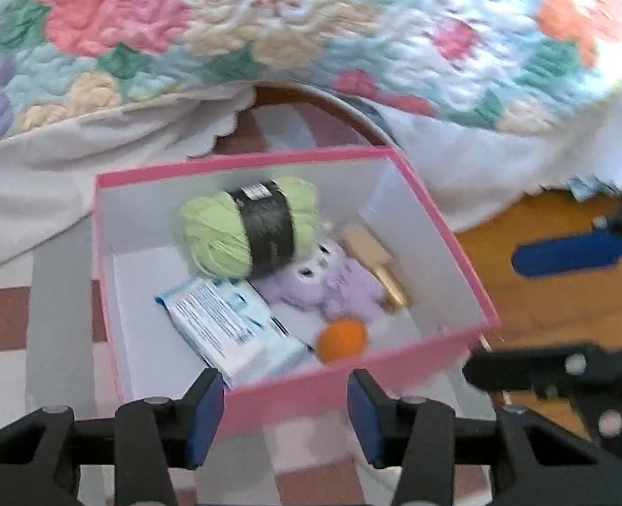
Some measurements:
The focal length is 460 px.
**What depth does the camera see point 352,487 at?**
In this image, the depth of point 352,487 is roughly 336 mm.

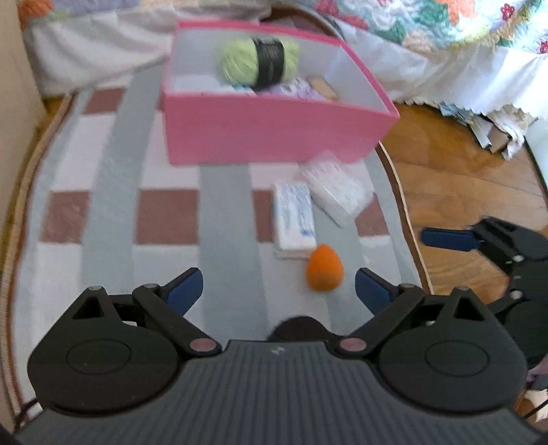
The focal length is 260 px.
**What depth does the camera see point 454,134 at?**
In this image, the depth of point 454,134 is roughly 583 mm.

